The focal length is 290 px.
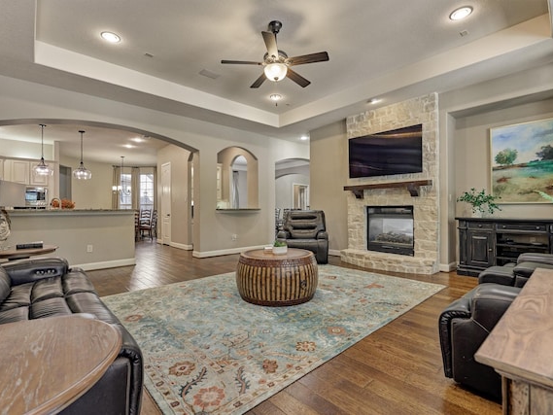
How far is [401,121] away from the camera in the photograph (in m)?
5.04

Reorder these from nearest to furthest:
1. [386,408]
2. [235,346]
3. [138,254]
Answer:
[386,408] < [235,346] < [138,254]

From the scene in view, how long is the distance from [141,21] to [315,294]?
362 cm

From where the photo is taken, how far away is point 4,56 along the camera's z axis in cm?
338

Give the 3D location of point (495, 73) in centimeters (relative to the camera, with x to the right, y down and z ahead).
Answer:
(297, -182, 394)

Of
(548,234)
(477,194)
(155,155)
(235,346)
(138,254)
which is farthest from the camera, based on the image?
(155,155)

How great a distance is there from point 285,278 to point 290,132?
4.74 metres

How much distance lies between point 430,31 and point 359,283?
3.22 metres

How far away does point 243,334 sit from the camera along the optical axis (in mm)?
2370

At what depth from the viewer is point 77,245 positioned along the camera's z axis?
4.98 meters

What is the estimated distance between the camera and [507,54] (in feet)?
11.4

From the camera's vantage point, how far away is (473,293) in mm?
1818

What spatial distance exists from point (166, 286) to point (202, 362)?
2162 mm

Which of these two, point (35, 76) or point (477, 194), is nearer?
point (35, 76)

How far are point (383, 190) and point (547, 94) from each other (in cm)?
251

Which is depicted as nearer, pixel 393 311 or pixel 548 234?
pixel 393 311

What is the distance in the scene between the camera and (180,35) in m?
3.48

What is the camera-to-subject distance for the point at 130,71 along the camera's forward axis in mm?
4293

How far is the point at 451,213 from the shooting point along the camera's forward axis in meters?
4.73

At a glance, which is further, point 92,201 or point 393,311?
point 92,201

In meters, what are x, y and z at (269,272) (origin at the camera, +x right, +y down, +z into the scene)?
(-0.07, 0.65, 2.90)

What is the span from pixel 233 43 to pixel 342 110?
2493 millimetres

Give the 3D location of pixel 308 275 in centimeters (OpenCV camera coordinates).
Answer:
(33, 71, 302)
